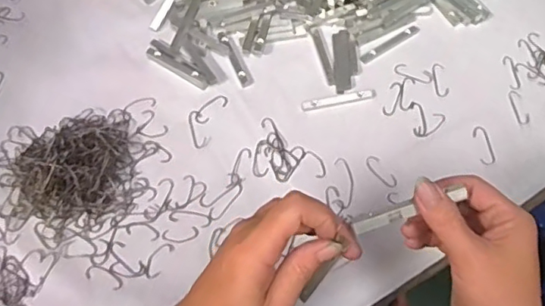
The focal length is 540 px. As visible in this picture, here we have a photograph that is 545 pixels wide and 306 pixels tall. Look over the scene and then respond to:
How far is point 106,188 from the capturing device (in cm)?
56.2

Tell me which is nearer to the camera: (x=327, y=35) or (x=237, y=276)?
(x=237, y=276)

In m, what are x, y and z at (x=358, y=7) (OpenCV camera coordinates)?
(0.102, -0.170, 0.610)

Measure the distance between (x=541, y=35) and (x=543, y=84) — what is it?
0.07 metres

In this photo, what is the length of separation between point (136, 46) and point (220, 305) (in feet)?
1.24

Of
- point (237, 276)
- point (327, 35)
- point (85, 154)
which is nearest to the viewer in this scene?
point (237, 276)

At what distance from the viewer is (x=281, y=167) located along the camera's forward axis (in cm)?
55.8

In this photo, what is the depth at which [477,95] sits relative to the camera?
57.1 cm

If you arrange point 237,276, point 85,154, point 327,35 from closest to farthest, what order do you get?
point 237,276, point 85,154, point 327,35

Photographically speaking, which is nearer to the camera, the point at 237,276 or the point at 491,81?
the point at 237,276

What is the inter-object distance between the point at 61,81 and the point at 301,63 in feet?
0.86

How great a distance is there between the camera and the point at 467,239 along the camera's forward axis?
0.32 meters

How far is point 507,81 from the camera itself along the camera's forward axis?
57.3 centimetres

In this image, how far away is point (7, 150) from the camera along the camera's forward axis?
59.1 cm

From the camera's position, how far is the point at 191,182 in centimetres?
56.3

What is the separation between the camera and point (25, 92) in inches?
24.48

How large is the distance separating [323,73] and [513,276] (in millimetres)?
336

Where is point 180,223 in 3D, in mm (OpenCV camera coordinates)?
(-85, 66, 547)

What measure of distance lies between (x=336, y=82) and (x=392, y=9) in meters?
0.11

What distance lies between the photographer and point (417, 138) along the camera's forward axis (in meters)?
0.56

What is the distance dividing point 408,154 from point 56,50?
409 mm

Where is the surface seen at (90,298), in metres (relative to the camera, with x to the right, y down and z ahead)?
(-0.159, 0.127, 0.526)
